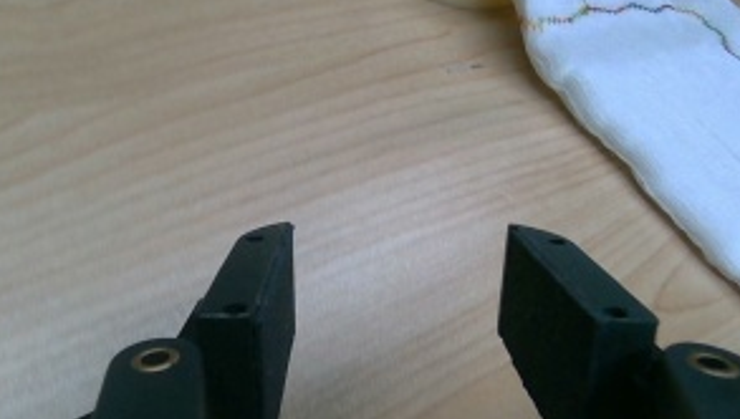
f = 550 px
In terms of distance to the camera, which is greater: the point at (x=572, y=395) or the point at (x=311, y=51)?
the point at (x=311, y=51)
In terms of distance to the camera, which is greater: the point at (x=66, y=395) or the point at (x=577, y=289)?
the point at (x=66, y=395)
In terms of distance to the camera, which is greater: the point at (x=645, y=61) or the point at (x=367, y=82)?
the point at (x=645, y=61)
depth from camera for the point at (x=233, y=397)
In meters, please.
0.075 meters
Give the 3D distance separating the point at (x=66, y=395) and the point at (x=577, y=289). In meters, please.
0.102 meters
